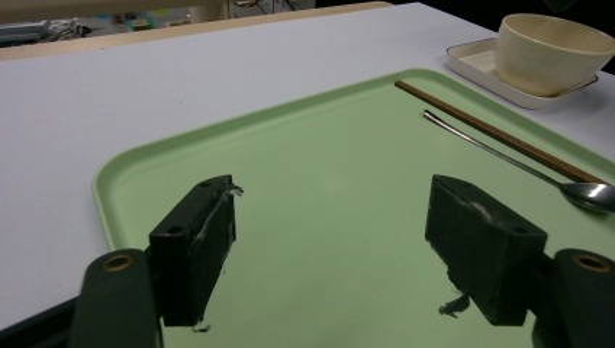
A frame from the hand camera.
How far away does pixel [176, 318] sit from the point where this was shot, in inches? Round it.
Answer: 3 in.
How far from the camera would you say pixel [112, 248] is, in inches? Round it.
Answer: 7 in.
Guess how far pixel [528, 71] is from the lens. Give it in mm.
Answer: 350 mm.
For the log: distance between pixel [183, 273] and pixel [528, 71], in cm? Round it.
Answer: 42 cm.
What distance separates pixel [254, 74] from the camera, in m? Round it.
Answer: 0.37 m.
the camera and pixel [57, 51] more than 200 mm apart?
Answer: Yes.
